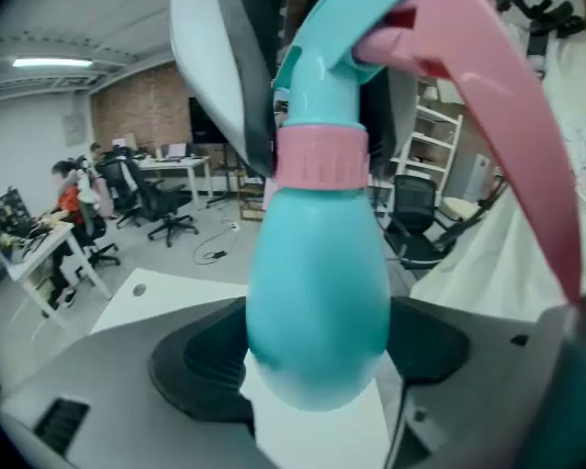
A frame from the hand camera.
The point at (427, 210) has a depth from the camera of 1.24 metres.
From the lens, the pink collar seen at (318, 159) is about 0.04 metres away.
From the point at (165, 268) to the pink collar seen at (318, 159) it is 2.08 metres.
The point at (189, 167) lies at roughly 2.19 metres from the camera.
